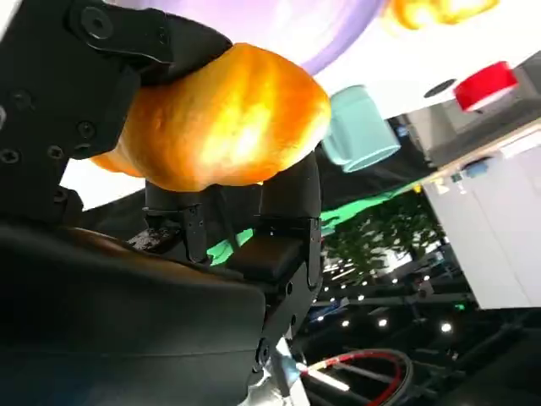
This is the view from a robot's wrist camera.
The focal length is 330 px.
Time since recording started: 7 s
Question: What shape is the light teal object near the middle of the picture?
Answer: roughly cylindrical, like a cup

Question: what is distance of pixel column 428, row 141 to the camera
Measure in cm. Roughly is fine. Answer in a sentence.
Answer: The camera is separated from pixel column 428, row 141 by 201 centimetres.

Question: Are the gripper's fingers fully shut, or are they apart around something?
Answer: apart, holding something

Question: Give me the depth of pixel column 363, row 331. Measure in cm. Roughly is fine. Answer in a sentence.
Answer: Relative to the camera, pixel column 363, row 331 sits at a depth of 534 centimetres.

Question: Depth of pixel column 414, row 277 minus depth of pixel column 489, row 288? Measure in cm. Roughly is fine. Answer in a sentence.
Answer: The difference in camera distance, pixel column 414, row 277 minus pixel column 489, row 288, is 260 centimetres.

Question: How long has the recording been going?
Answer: 7 s

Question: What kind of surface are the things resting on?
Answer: a white tabletop

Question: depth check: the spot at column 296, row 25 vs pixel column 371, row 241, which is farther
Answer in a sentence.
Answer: Of the two, the spot at column 296, row 25 and pixel column 371, row 241, the farther is pixel column 371, row 241.

